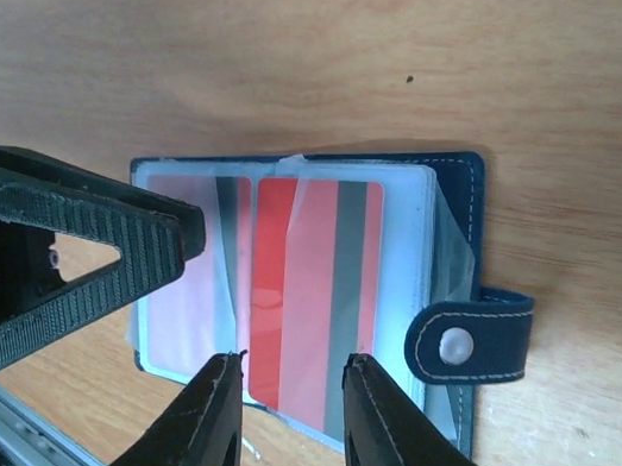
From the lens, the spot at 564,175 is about 13.2cm away.
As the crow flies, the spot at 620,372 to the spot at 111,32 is 24.7cm.
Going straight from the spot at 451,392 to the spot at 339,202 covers 6.8cm.
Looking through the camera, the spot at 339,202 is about 15.2cm away.
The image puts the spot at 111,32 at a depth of 22.4cm.
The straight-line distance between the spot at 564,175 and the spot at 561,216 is 1.2cm.
